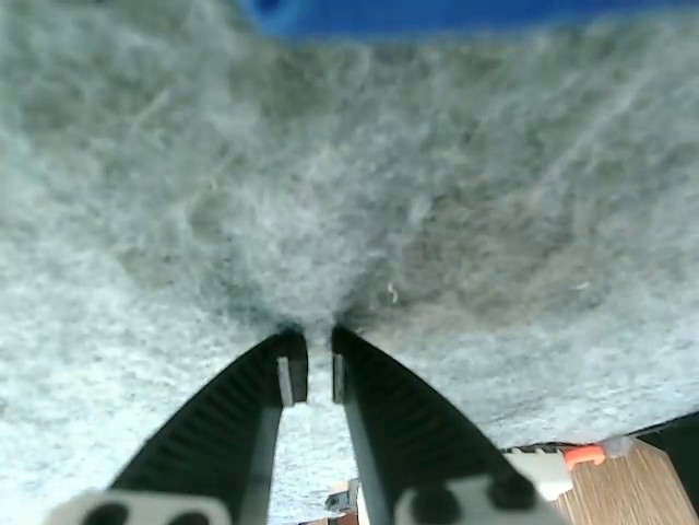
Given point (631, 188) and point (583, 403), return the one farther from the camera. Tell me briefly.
Probably point (583, 403).
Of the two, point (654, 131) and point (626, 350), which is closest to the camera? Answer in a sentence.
That would be point (654, 131).
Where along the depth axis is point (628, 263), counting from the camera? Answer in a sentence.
I'd estimate 3.8 inches.
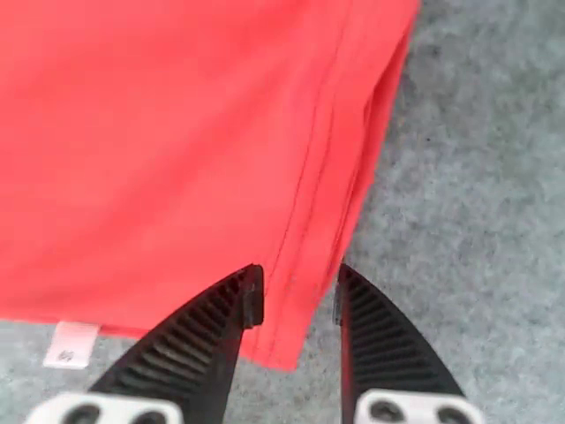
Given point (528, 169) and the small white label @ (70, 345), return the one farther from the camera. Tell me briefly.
Probably the small white label @ (70, 345).
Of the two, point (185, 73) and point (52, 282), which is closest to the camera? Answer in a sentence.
That would be point (185, 73).
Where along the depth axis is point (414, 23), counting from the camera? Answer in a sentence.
I'd estimate 5.6 inches.
